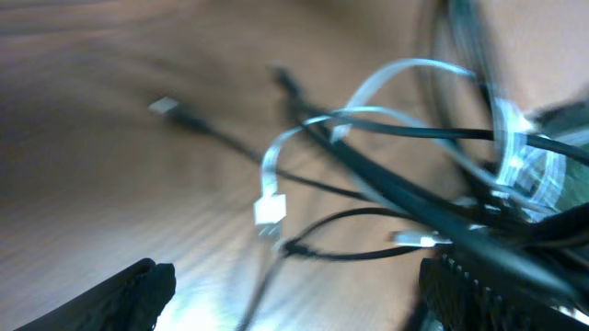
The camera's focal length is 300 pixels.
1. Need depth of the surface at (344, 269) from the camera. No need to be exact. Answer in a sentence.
The surface at (344, 269) sits 29 cm from the camera.
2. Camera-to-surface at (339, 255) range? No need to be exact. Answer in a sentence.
Seen from the camera, the surface at (339, 255) lies at a depth of 29 cm.
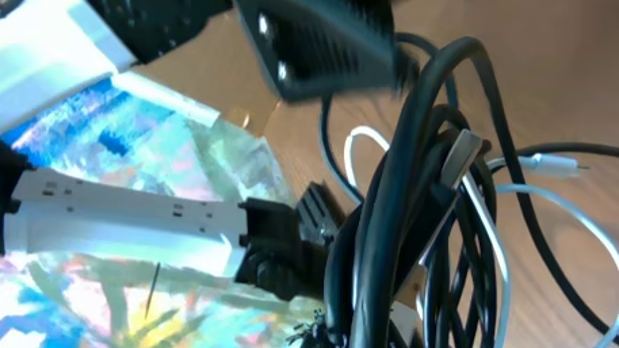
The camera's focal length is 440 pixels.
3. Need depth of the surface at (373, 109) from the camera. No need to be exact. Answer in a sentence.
The surface at (373, 109) sits 65 cm from the camera.
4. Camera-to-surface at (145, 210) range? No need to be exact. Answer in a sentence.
Seen from the camera, the surface at (145, 210) lies at a depth of 40 cm.
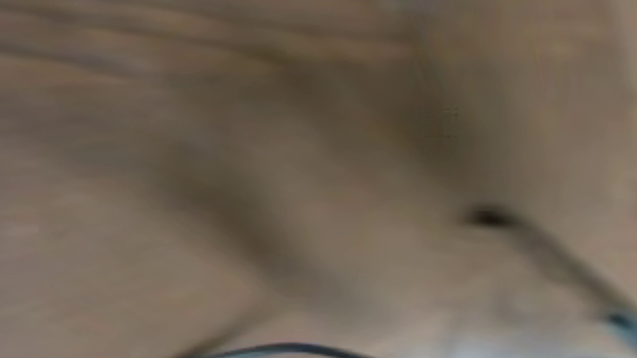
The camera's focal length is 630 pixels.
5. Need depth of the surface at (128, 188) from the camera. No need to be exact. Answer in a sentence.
The surface at (128, 188) sits 28 cm from the camera.
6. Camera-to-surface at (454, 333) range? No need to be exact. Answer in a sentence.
Seen from the camera, the surface at (454, 333) lies at a depth of 43 cm.
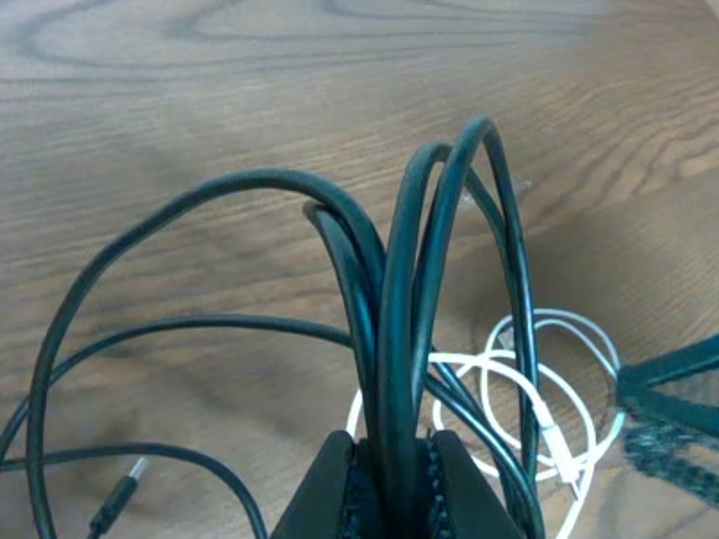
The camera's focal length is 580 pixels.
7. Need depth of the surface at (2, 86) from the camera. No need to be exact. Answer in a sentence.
The surface at (2, 86) sits 38 cm from the camera.
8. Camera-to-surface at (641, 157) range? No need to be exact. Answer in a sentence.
Seen from the camera, the surface at (641, 157) lies at a depth of 55 cm.
